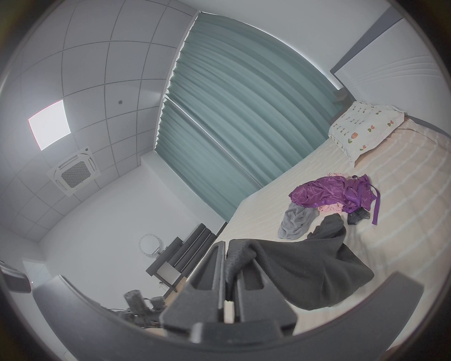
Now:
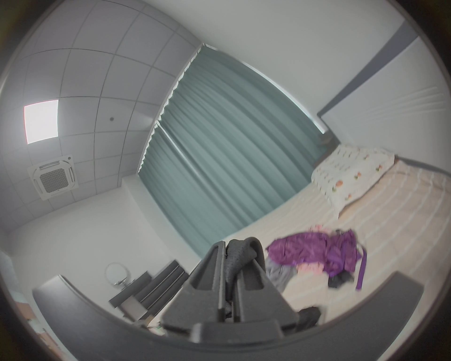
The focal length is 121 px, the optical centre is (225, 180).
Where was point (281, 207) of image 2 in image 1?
[300, 163]
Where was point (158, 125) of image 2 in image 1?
[167, 99]
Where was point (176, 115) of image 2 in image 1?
[184, 85]
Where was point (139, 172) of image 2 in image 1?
[156, 147]
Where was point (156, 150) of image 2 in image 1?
[169, 123]
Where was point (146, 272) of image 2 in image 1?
[177, 238]
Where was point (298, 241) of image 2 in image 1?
[319, 185]
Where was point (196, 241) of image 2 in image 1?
[219, 205]
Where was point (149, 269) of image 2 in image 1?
[179, 235]
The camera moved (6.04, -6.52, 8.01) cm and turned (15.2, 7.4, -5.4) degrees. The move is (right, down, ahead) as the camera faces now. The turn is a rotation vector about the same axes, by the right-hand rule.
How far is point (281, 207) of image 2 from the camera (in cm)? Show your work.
In image 1: (300, 163)
Lens distortion: too large to triangulate
Depth by eye ≈ 117.9 cm
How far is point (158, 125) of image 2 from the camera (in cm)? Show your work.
In image 1: (167, 99)
Lens distortion: too large to triangulate
Depth by eye ≈ 215.2 cm
